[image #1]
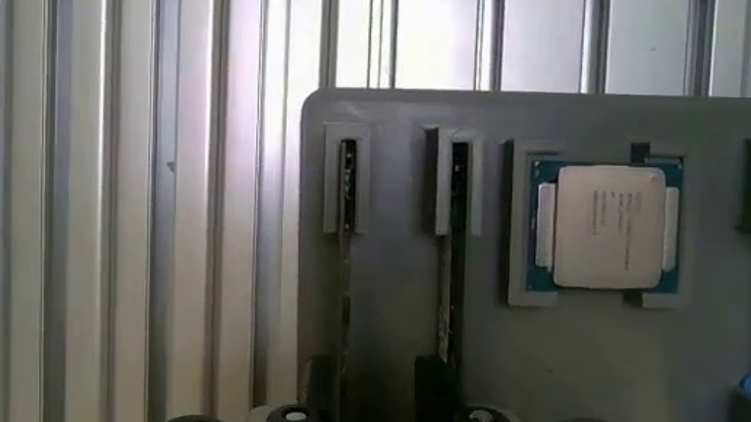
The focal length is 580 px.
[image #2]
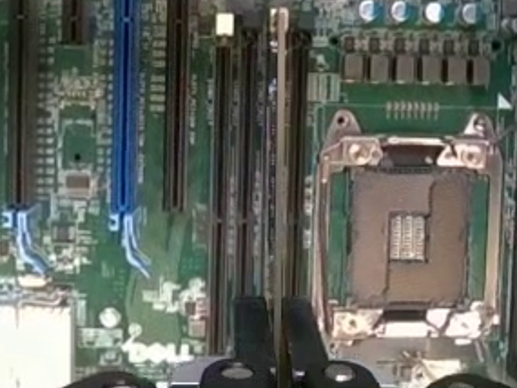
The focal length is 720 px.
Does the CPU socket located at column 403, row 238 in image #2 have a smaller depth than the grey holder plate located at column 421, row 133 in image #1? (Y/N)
N
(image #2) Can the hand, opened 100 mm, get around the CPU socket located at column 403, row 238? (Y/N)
Y
